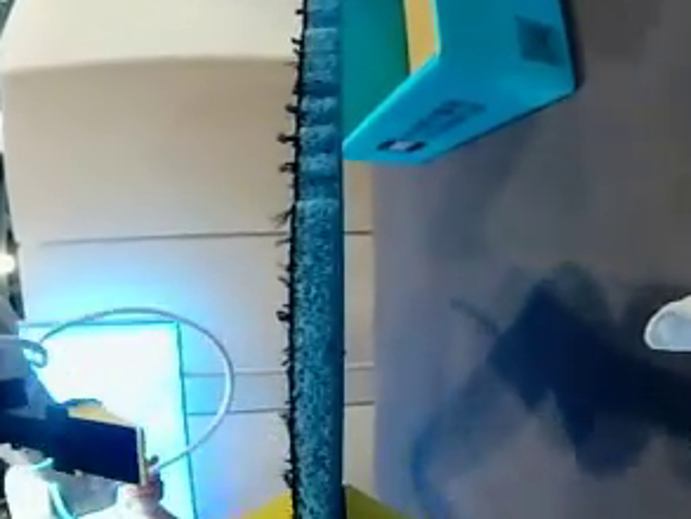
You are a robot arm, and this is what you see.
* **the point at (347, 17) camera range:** 724mm
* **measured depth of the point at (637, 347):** 336mm
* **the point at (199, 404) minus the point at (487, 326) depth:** 1216mm
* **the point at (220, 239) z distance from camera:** 1909mm
